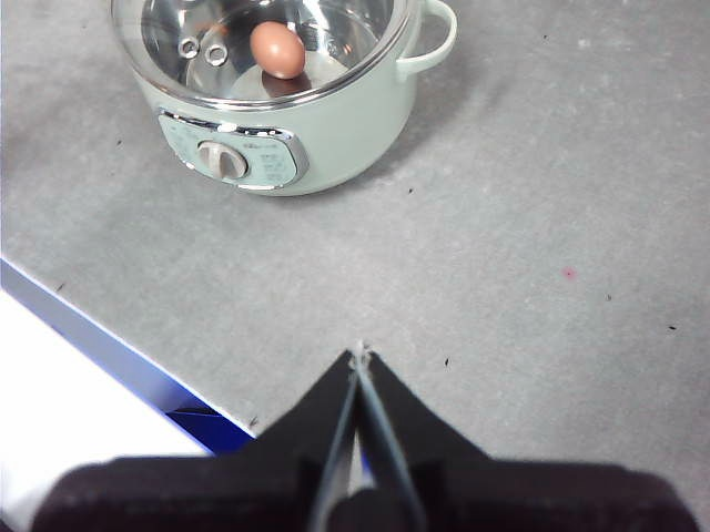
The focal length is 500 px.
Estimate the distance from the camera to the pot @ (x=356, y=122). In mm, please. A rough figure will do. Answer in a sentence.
From the viewpoint of this photo, the pot @ (x=356, y=122) is 393 mm away.
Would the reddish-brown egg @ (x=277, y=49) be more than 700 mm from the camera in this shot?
no
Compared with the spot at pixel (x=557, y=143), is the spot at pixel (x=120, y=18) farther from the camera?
no
